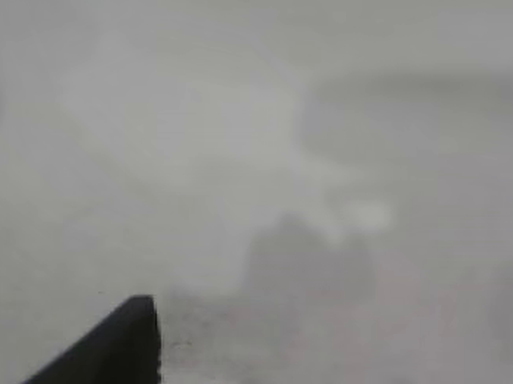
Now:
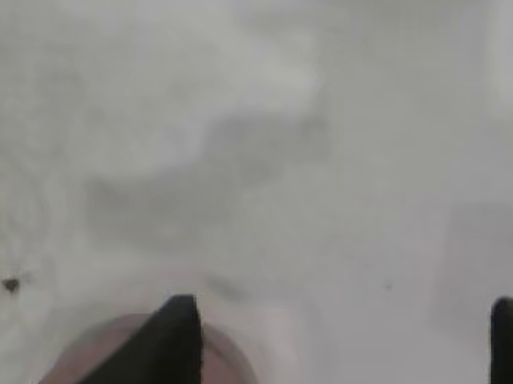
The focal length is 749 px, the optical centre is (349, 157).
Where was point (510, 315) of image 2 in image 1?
on the gripper
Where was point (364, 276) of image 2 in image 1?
out of view
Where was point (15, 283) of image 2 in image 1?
out of view
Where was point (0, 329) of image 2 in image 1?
out of view
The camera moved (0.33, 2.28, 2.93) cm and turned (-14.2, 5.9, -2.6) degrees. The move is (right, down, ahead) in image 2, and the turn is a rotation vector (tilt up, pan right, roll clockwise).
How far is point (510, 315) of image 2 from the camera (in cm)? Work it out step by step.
In image 1: it moves with the camera, so can't triangulate
Depth: about 11.4 cm
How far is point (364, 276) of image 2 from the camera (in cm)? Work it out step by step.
In image 1: out of view, so can't triangulate
Depth: about 22.2 cm
